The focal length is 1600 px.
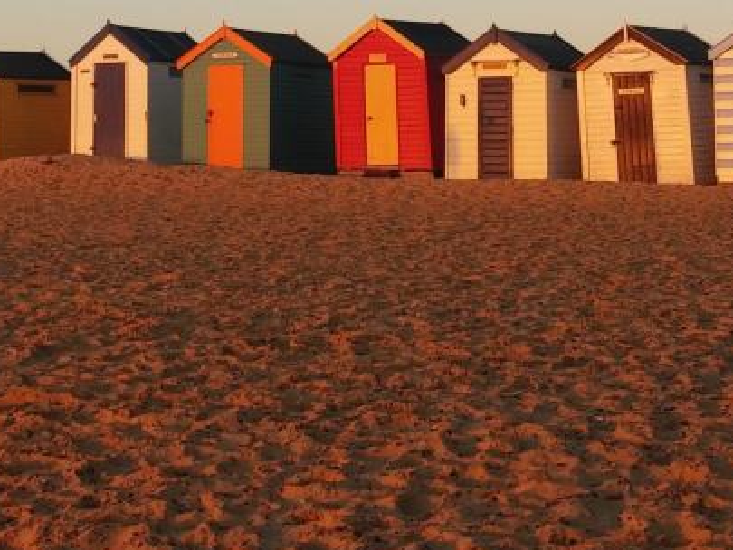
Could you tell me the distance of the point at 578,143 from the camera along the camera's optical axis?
2755 cm

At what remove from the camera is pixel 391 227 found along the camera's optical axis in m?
18.1

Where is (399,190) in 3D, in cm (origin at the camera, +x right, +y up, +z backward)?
(48, 126, -2408)

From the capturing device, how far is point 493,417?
8188 mm

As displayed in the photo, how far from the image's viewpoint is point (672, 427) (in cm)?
794

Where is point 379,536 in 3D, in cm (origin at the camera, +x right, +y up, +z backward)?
(5, -101, -620)

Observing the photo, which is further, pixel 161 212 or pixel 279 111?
pixel 279 111

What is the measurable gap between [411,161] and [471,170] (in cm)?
125

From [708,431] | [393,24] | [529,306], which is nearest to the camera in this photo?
[708,431]

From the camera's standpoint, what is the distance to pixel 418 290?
12637 millimetres

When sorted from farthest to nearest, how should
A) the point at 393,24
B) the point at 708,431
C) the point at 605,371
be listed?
1. the point at 393,24
2. the point at 605,371
3. the point at 708,431

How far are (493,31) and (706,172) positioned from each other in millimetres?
4152

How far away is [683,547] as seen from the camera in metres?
6.07

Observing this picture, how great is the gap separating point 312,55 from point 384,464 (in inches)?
929

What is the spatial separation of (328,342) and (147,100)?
65.9 ft

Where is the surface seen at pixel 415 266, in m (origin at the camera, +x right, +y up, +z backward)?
(0.43, 0.07, -14.22)

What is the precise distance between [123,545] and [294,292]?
6.49 m

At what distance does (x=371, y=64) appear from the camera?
92.4 ft

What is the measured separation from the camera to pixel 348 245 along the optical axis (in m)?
16.2

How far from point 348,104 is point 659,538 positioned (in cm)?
2262

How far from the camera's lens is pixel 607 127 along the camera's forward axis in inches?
1042

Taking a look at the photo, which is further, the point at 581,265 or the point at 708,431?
the point at 581,265

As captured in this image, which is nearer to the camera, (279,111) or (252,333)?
(252,333)
